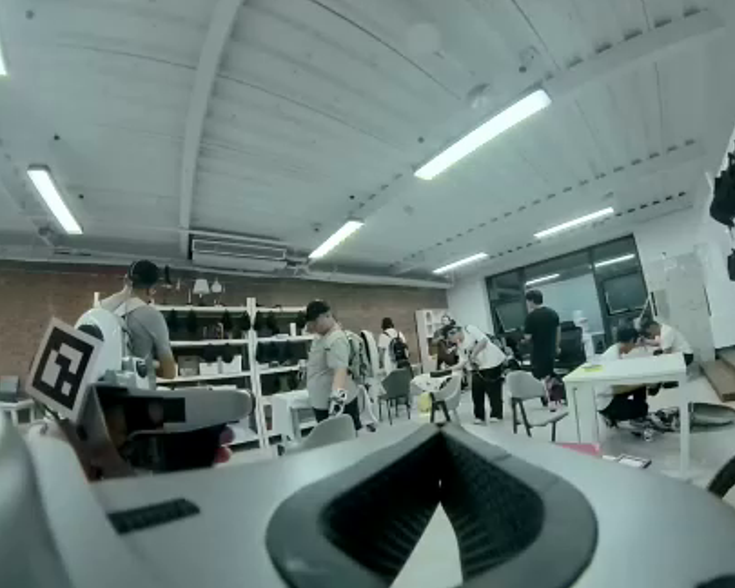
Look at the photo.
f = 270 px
Question: Is the surface at (378,247) located more distant from the camera compared to the surface at (499,385)? (Y/N)
Answer: Y.

Question: Is the surface at (396,164) located more distant from the camera compared to the surface at (403,389)? (Y/N)
Answer: N.

Question: Is the surface at (619,280) located more distant from the camera compared to the surface at (668,392)? (Y/N)
Answer: Y.

Question: Tell me the distance between the camera and the surface at (654,162). I need it in feet.
Answer: 6.3 ft.

Question: What is the true 3D distance from the surface at (378,247) to the surface at (654,162)? I need it in feet.
Answer: 14.3 ft.

Question: how far is it the surface at (619,280) to the surface at (396,164)
I need it in feet.
Answer: 14.7 ft.

